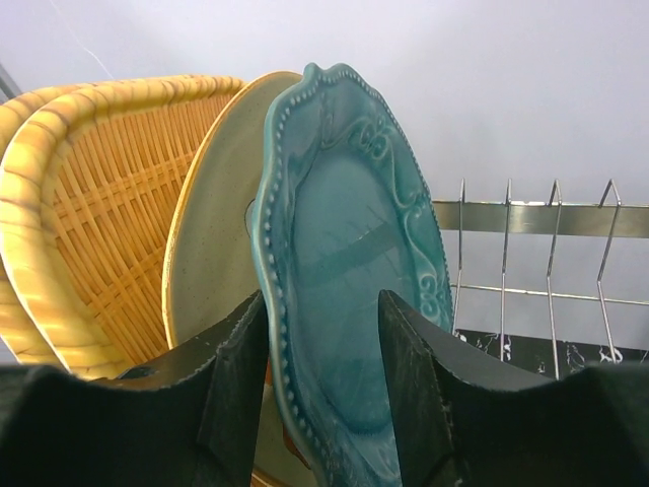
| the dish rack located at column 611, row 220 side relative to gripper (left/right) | Right. |
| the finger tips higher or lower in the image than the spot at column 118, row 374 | Higher. |
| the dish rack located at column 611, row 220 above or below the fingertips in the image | Above. |
